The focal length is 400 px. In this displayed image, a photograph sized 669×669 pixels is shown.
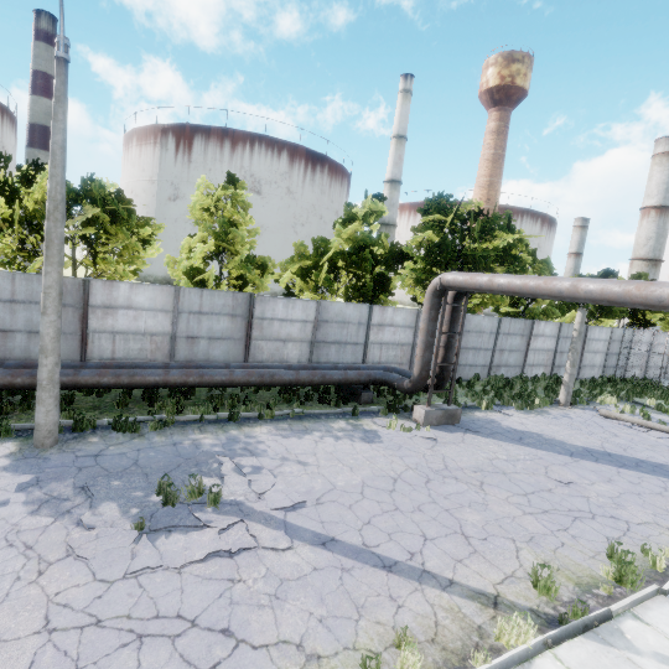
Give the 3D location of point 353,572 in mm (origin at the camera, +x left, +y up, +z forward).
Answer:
(-294, -3843, 6513)

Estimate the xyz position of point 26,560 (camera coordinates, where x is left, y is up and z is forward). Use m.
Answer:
(4.56, -3.34, 5.69)

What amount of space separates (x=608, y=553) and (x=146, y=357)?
14080 mm

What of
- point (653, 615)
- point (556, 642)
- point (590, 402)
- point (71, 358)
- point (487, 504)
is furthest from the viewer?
point (590, 402)

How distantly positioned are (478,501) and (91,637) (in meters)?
7.83

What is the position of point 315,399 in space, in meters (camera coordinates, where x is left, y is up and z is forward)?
(0.78, -2.52, 15.46)

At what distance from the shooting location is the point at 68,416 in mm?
10527

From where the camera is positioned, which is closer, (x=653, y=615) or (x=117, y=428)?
(x=653, y=615)

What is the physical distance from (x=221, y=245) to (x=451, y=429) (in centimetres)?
1191

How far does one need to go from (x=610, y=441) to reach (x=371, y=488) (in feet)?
36.2

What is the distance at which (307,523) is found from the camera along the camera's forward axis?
7.62 meters

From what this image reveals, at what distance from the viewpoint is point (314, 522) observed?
769cm

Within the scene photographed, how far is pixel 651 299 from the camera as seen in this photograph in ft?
27.8

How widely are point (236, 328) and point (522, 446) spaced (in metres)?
11.1

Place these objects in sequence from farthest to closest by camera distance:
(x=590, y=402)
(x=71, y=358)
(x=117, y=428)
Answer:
(x=590, y=402) > (x=71, y=358) > (x=117, y=428)

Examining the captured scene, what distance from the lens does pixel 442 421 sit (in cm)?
1442

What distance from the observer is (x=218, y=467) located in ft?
30.2

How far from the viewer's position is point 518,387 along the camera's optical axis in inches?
900

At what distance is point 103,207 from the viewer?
52.2ft

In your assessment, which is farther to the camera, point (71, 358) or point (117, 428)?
point (71, 358)

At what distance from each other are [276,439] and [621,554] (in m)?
7.81

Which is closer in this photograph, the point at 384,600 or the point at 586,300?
the point at 384,600

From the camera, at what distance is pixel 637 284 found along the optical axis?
8734mm
